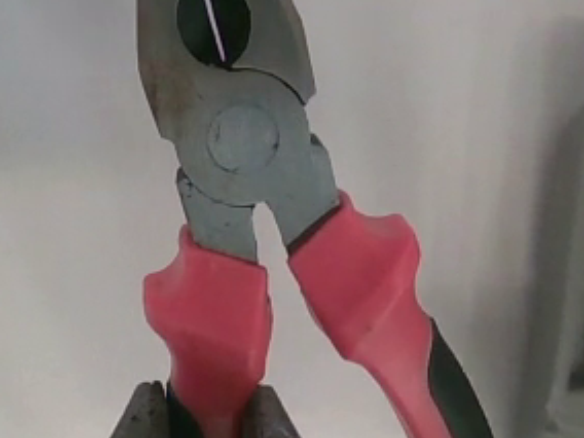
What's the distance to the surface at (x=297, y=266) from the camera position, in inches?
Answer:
4.8 in
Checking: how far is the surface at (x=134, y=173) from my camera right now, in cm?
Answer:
20.5 cm
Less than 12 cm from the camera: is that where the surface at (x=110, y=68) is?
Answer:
No
